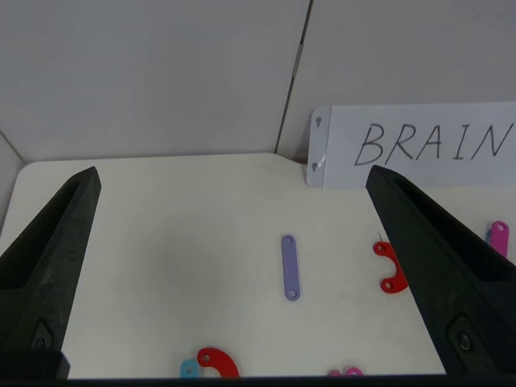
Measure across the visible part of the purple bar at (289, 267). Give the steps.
Actual size ≈ 8.8 cm
Edge pixels: (288, 234), (292, 301)
Size in pixels = sqrt((292 - 288)^2 + (301 - 234)^2) = 67 px
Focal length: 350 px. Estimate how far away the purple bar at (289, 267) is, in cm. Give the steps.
Distance from the camera = focal length * actual size / size in pixels = 350 * 8.8 / 67 = 46.0 cm
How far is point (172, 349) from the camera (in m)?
0.411
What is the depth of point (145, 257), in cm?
47.0
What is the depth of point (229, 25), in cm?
37.8
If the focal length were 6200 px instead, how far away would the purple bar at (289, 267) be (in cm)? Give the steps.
Distance from the camera = focal length * actual size / size in pixels = 6200 * 8.8 / 67 = 814.3 cm
